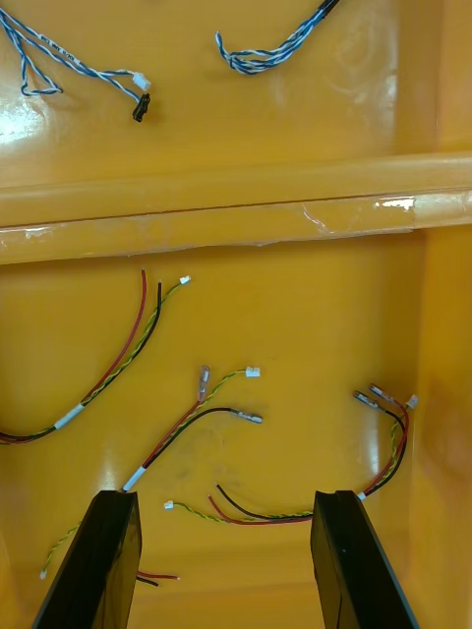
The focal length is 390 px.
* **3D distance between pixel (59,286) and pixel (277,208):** 14.4 centimetres
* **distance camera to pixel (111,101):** 20.7 centimetres
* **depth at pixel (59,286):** 23.3 centimetres
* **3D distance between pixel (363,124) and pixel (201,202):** 11.7 centimetres
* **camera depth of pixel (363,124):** 21.4 centimetres
